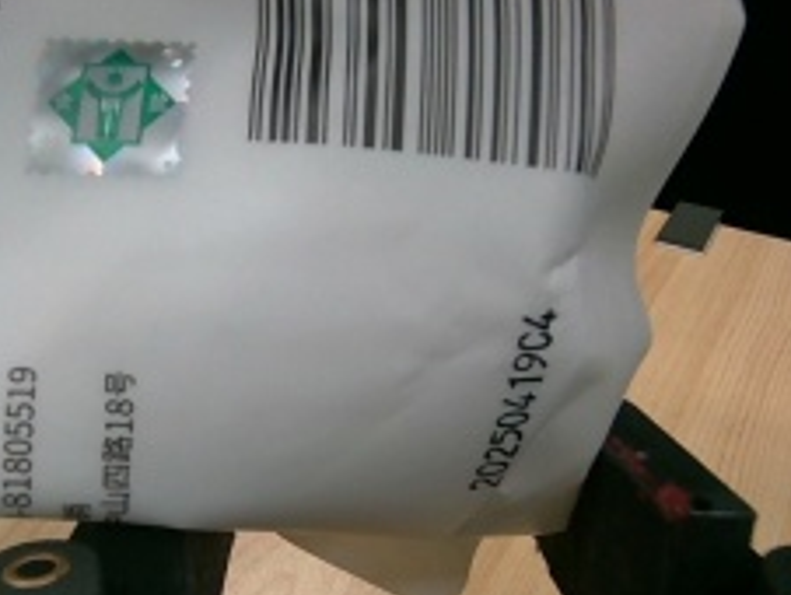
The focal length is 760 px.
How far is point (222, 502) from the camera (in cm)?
6.1
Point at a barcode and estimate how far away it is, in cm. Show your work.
Location: (442, 68)
Edges: (253, 77), (610, 77)
Apparent size = 610 - 253 = 357 px
Actual size ~ 2.8 cm
Depth = focal length * actual size / apparent size = 760 * 2.8 / 357 = 6.0 cm
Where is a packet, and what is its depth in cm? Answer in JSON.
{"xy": [148, 250], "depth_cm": 5.7}
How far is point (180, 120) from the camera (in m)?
0.058
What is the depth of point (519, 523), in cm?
7.5
